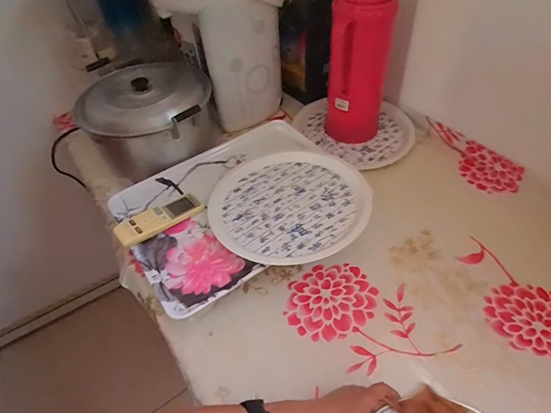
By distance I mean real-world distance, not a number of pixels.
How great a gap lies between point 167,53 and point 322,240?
2.188ft

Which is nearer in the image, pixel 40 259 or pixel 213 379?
pixel 213 379

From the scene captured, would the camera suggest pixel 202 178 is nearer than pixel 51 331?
Yes

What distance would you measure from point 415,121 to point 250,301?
618mm

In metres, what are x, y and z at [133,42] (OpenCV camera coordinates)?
(-0.351, -0.405, 0.909)

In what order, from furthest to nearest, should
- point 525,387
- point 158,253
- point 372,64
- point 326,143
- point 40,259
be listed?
1. point 40,259
2. point 326,143
3. point 372,64
4. point 158,253
5. point 525,387

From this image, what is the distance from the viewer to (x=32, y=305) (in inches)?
56.35

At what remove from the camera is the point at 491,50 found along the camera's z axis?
2.455 feet

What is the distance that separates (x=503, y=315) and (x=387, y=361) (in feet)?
0.69

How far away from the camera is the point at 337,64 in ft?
2.50

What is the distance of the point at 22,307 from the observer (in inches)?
55.76

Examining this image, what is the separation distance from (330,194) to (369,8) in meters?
0.36

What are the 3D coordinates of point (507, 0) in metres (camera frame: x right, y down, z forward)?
(0.465, -0.412, 0.706)

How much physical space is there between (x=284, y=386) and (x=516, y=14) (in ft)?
2.68

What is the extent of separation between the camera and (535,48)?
26.98 inches

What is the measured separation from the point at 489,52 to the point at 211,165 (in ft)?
2.10

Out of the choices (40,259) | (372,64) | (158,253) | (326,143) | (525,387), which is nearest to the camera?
(525,387)

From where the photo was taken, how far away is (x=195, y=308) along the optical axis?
55.1cm

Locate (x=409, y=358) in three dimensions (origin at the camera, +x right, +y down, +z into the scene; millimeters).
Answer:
(201, 228, 535)

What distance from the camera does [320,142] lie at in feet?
3.00

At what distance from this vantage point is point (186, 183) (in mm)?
755

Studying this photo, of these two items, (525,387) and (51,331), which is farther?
(51,331)

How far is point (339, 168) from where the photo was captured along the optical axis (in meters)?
0.75
